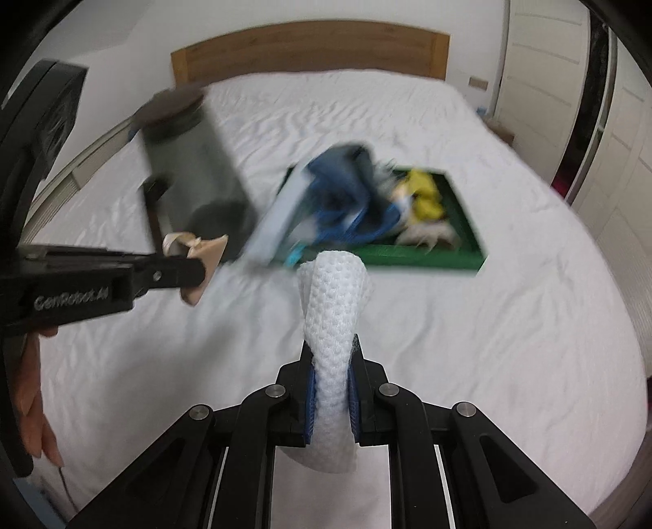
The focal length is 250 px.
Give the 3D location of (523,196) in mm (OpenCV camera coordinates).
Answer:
(457, -194, 446)

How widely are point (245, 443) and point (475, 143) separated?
0.889m

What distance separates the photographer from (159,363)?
0.833ft

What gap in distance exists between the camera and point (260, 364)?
0.262 m

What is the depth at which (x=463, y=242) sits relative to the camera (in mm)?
347

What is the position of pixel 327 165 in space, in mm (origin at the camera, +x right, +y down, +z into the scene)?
(-3, -154, 321)

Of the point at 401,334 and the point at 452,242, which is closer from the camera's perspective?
the point at 401,334

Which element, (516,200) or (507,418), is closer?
(507,418)

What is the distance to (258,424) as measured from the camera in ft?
0.201

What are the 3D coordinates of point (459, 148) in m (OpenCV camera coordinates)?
(0.375, -0.375, 0.589)

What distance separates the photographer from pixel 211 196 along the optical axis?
274 mm

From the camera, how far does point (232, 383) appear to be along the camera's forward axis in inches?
9.74

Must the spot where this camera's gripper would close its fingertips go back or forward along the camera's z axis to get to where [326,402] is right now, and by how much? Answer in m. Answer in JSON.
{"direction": "back", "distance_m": 0.038}

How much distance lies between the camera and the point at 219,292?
320 millimetres

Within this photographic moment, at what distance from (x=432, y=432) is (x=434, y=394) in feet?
0.686

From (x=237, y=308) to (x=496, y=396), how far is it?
0.338m

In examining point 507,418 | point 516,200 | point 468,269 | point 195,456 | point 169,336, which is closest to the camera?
point 195,456

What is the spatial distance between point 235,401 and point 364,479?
0.515ft

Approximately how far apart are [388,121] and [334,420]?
2.902 feet

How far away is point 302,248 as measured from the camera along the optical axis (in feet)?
1.097

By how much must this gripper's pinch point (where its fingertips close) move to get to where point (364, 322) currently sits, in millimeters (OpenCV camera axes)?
(39, 16, 163)

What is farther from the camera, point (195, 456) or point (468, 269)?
point (468, 269)

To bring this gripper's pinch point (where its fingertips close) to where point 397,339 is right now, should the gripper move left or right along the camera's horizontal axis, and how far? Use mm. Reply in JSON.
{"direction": "right", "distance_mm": 76}

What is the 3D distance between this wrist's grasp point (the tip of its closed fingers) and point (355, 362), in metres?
0.035

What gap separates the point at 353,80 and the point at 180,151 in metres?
1.136

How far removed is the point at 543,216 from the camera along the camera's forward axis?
410mm

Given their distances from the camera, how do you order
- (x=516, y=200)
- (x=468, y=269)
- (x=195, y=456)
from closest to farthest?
(x=195, y=456) → (x=468, y=269) → (x=516, y=200)
